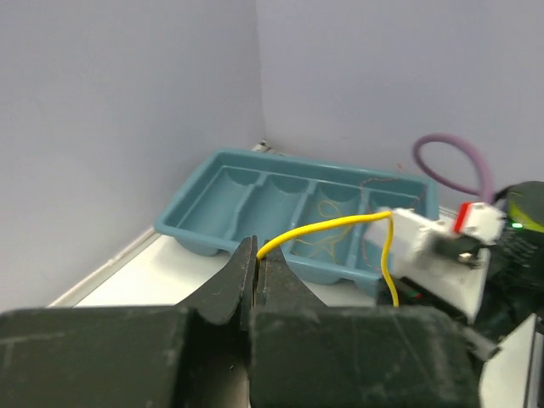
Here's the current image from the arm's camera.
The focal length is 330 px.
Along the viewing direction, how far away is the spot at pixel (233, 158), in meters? Around 0.816 m.
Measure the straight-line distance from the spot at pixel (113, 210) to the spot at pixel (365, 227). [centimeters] ~50.1 cm
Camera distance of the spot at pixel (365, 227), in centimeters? 63.4 cm, roughly.
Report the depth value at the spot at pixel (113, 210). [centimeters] Somewhere near 67.1 cm.
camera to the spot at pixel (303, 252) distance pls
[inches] Roughly 26.0 in.
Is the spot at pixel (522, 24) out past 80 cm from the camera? Nope.
